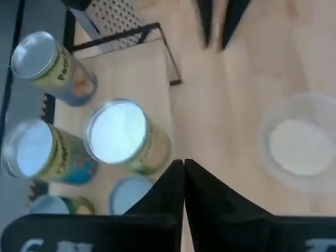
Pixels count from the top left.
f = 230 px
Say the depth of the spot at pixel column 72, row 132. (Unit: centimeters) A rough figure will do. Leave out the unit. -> 35
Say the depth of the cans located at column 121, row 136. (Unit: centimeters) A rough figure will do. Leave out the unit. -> 21
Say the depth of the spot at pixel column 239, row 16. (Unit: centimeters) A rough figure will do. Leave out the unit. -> 21
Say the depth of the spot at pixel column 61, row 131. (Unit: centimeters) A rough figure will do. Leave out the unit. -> 27
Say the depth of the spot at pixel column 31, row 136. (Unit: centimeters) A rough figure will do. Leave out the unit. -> 24
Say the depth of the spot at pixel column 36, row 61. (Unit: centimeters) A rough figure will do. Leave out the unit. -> 28
